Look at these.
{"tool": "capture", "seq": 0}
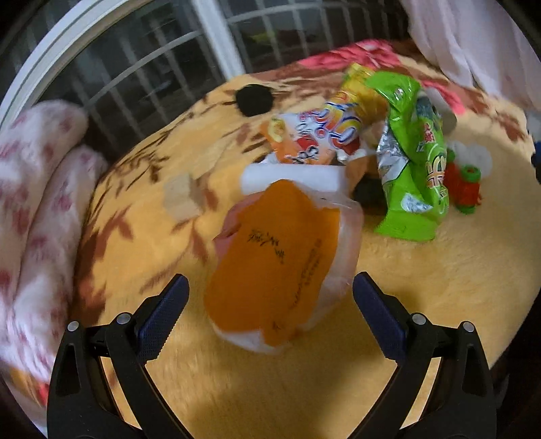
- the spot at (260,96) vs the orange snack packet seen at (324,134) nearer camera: the orange snack packet seen at (324,134)
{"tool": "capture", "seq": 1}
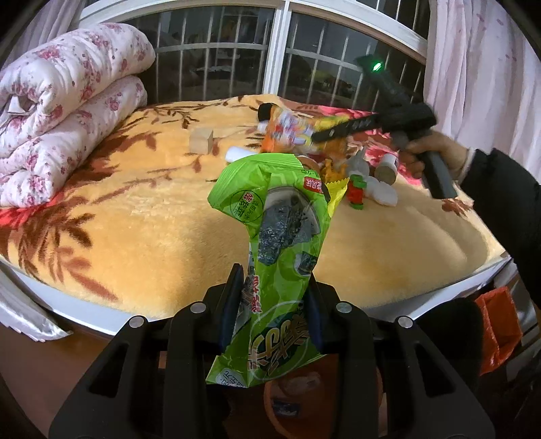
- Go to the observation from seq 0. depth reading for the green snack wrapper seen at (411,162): 9.9cm
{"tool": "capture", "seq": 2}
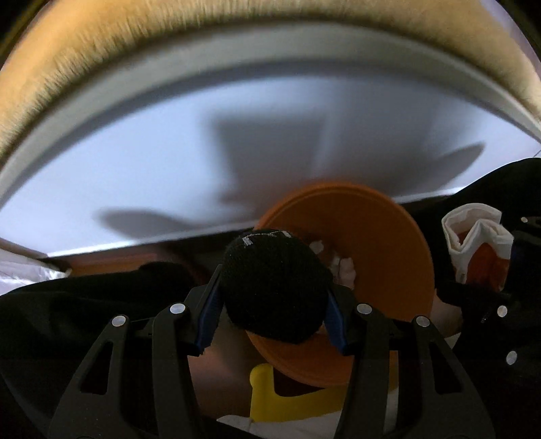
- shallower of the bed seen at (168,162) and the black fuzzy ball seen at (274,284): the black fuzzy ball
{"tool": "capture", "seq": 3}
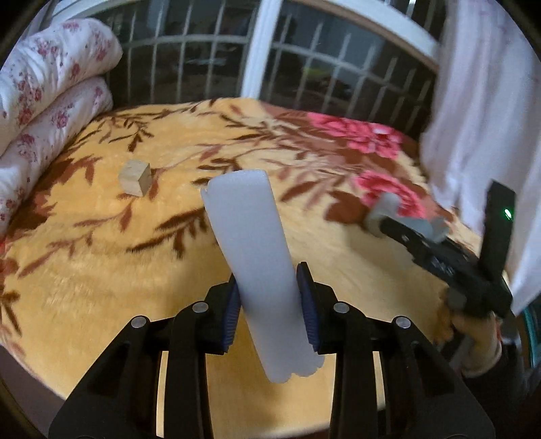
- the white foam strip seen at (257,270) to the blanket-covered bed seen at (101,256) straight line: 18.5cm
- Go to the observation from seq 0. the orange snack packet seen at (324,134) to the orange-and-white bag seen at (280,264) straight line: 13.3cm
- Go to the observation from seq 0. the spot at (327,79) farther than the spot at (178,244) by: 18.3cm
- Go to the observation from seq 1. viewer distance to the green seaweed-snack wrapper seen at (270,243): 8.7cm
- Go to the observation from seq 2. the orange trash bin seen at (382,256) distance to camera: 30.6cm
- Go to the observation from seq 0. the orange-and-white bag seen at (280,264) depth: 10.8cm
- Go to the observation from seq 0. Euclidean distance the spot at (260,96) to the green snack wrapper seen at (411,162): 30.2cm
